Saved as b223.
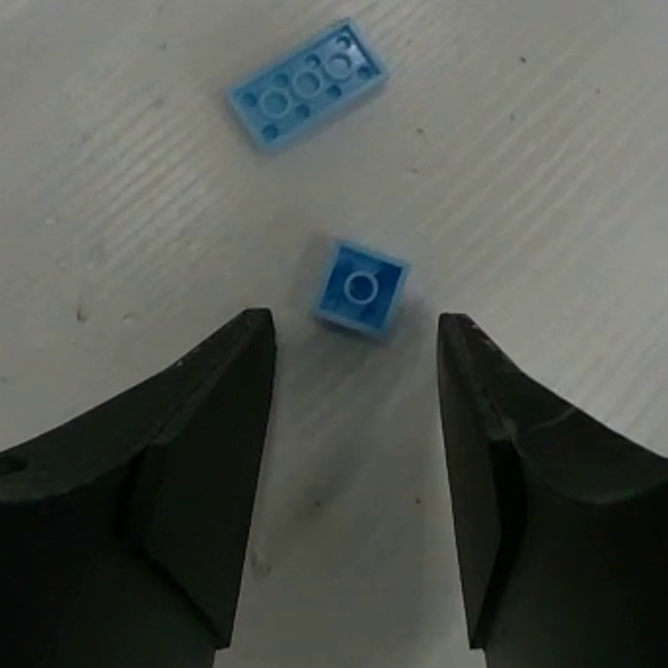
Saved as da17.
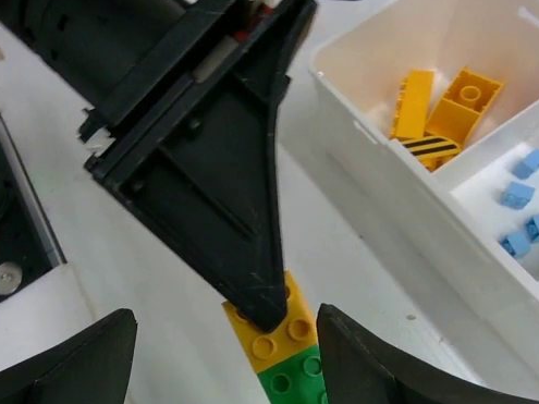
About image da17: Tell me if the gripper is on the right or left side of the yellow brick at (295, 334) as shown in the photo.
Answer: left
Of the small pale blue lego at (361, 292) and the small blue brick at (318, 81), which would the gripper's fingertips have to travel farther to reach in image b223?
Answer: the small blue brick
